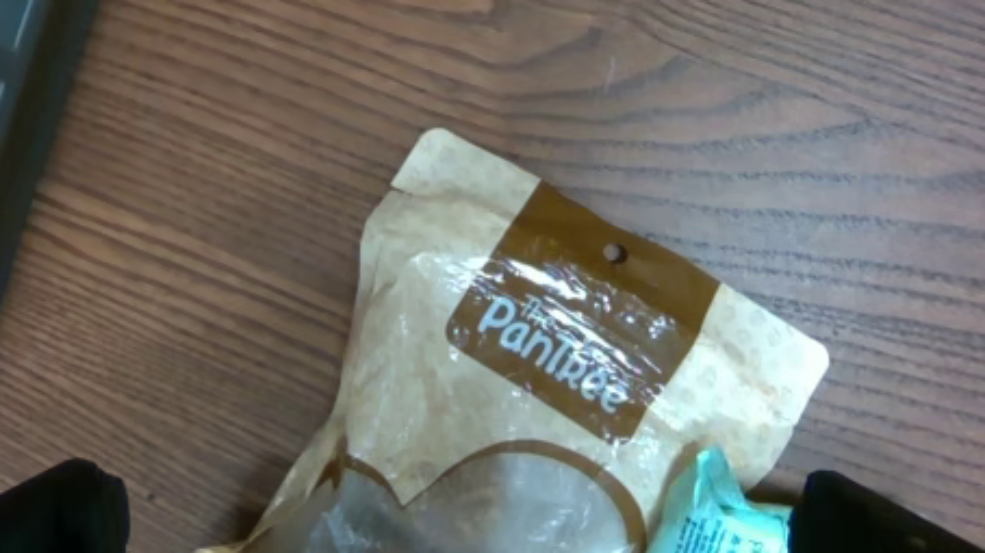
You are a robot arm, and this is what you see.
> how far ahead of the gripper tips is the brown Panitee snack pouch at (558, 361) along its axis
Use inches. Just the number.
4.6
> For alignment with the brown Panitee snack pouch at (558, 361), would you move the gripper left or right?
right
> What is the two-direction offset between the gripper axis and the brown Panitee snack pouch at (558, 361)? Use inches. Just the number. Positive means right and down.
1.4, 2.3
